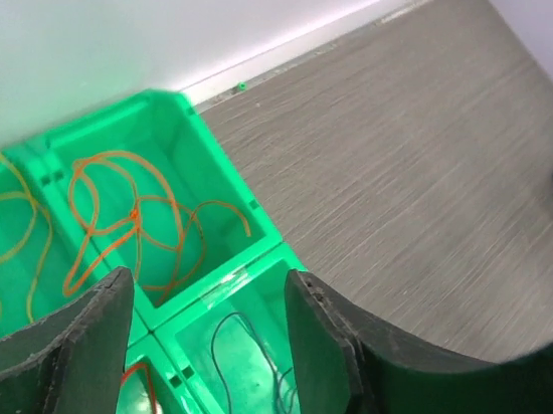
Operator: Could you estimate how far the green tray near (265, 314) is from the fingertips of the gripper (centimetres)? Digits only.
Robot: 25.5
